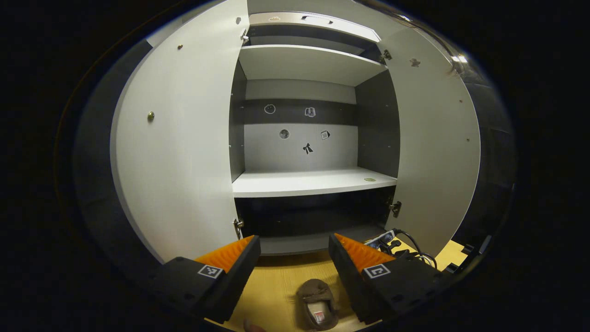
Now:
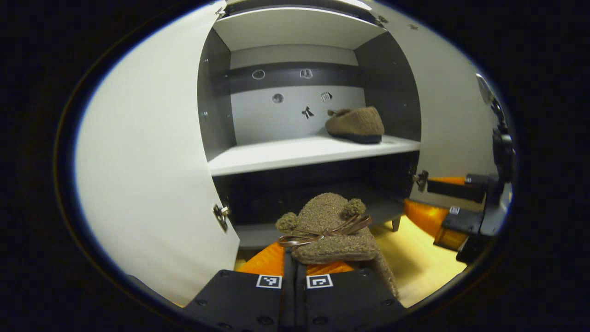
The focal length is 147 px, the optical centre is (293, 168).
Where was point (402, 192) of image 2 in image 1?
[381, 218]
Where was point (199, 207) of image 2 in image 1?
[225, 220]
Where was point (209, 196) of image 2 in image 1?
[232, 211]
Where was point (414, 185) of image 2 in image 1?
[390, 212]
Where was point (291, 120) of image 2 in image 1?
[293, 154]
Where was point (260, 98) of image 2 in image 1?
[269, 132]
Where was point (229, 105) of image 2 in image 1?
[242, 135]
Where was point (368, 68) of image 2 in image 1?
[364, 109]
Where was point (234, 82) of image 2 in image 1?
[248, 112]
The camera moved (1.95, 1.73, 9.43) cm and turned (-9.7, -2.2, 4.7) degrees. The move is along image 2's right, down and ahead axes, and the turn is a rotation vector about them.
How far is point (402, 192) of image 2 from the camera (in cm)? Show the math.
Match in image 1: (381, 218)
Lens distortion: too large to triangulate
Estimated depth ≈ 32.9 cm
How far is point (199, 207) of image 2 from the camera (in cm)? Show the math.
Match in image 1: (225, 220)
Lens distortion: too large to triangulate
Estimated depth ≈ 16.7 cm
